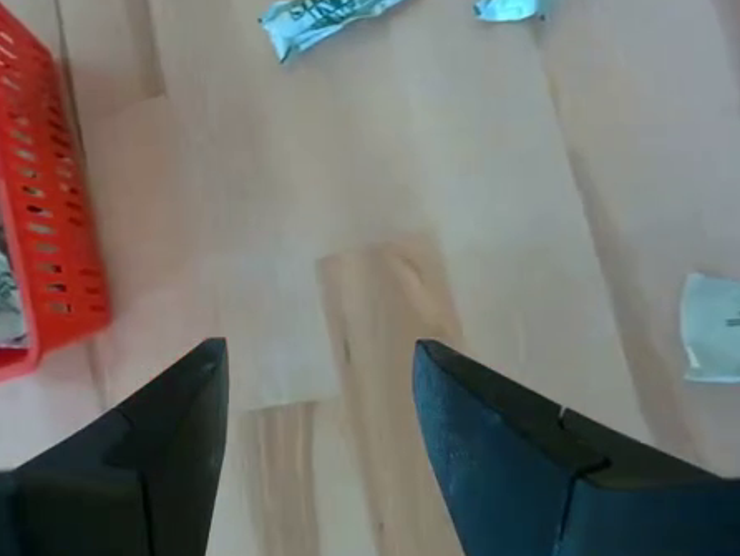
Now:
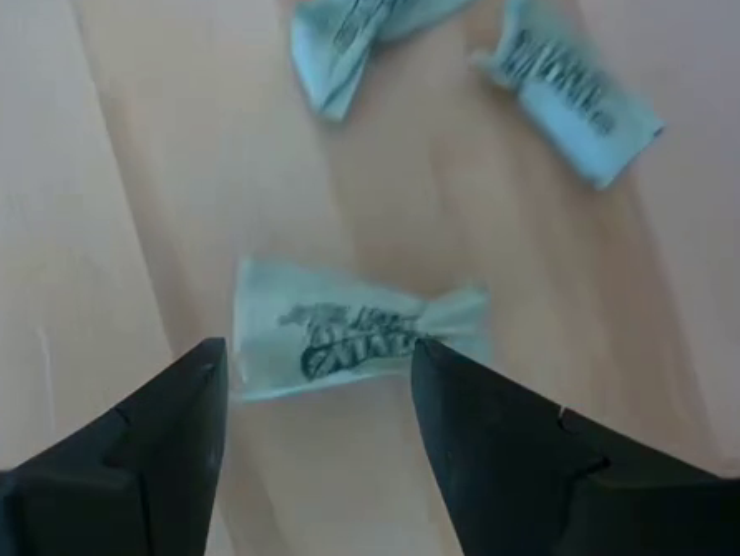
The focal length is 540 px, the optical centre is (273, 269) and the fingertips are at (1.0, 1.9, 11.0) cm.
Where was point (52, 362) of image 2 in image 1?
[526, 340]
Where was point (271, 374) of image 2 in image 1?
[719, 364]
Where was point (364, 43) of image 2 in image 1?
out of view
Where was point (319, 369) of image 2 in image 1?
out of view
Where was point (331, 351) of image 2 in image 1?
out of view
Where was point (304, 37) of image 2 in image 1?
out of view
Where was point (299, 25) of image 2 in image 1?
out of view
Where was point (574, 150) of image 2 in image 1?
out of view
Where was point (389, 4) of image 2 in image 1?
out of view
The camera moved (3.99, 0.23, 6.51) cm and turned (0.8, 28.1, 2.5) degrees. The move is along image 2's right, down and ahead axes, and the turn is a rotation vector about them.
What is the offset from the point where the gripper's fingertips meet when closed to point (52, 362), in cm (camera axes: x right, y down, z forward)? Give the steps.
Same point in image 1: (526, 340)
Lens distortion: small
Without the rotation = (526, 340) rotated by (-0.8, -28.1, -2.5) degrees = (248, 336)
Disparity in x = 248 - 52 = 196 px
Pixels from centre = 248 - 273 = -25 px
Depth = (focal length * move right - pixels from centre * move ahead) / disparity = (540 * 3.99 - (-25) * 6.51) / 196 = (2154.6 - (-162.75)) / 196 = 2317.35 / 196 = 11.8 cm
Right of the camera = (x - centre x) * depth / focal length = (52 - 273) * 11.8 / 540 = -4.8 cm
Down from the camera = (y - centre y) * depth / focal length = (362 - 269) * 11.8 / 540 = 2.0 cm
From the fingertips = (right, down, depth) - fingertips = (-4.8, 2.0, 11.8) - (1.0, 1.9, 11.0) = (-5.8, 0.1, 0.8) cm
Would closing now pinch that exact spot? no
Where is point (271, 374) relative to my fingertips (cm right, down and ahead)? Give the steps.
Same point in image 1: (719, 364)
Lens distortion: small
Without the rotation = (719, 364) rotated by (-0.8, -28.1, -2.5) degrees = (386, 340)
Disparity in x = 386 - 271 = 115 px
Pixels from centre = 386 - 273 = 113 px
Depth = (focal length * move right - pixels from centre * move ahead) / disparity = (540 * 3.99 - 113 * 6.51) / 115 = (2154.6 - 735.63) / 115 = 1418.97 / 115 = 12.3 cm
Right of the camera = (x - centre x) * depth / focal length = (271 - 273) * 12.3 / 540 = 0.0 cm
Down from the camera = (y - centre y) * depth / focal length = (374 - 269) * 12.3 / 540 = 2.4 cm
From the fingertips = (right, down, depth) - fingertips = (0.0, 2.4, 12.3) - (1.0, 1.9, 11.0) = (-1.0, 0.5, 1.3) cm
Would closing now pinch that exact spot? maybe
